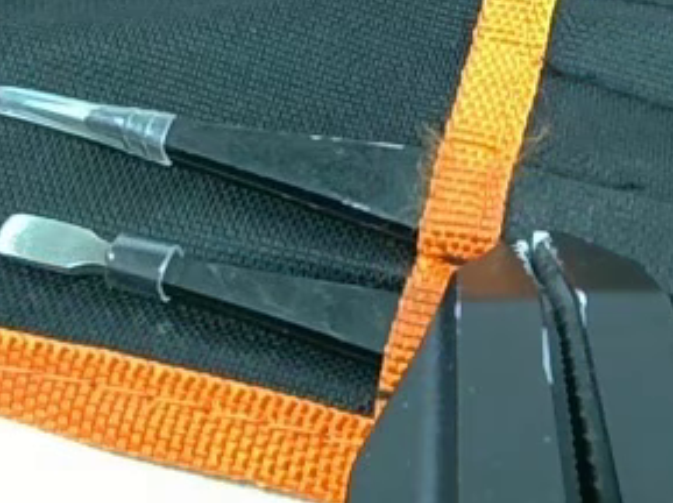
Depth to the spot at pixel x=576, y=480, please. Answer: The spot at pixel x=576, y=480 has a depth from the camera of 6.0 cm.
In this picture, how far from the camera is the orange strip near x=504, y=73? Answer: From where the picture was taken, the orange strip near x=504, y=73 is about 11.7 cm away.
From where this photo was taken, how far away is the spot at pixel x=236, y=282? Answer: The photo places the spot at pixel x=236, y=282 at a depth of 10.5 cm.
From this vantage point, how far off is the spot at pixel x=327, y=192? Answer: The camera sees the spot at pixel x=327, y=192 at a depth of 10.8 cm.
